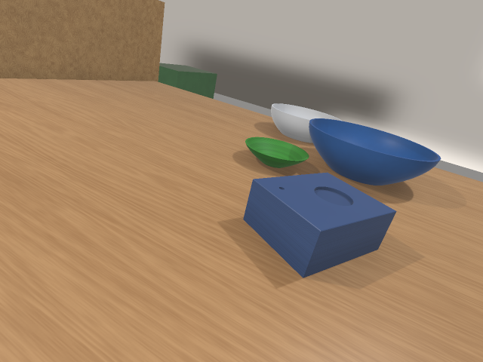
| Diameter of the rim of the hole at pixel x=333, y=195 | 4.0 cm |
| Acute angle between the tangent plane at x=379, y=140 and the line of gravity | 28° |
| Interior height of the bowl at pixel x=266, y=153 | 2.4 cm |
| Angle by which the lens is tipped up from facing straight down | 66° |
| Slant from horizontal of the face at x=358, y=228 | 90° |
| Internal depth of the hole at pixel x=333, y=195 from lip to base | 0.4 cm |
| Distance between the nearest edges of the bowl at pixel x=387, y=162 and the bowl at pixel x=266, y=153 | 2.2 cm |
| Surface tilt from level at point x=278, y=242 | 90° |
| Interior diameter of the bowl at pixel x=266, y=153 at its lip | 10.3 cm |
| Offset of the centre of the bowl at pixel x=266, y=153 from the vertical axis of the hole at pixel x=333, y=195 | 20.4 cm |
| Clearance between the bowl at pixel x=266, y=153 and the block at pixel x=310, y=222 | 8.6 cm |
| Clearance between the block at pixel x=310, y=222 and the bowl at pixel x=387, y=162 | 10.3 cm |
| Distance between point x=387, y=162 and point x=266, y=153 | 19.3 cm |
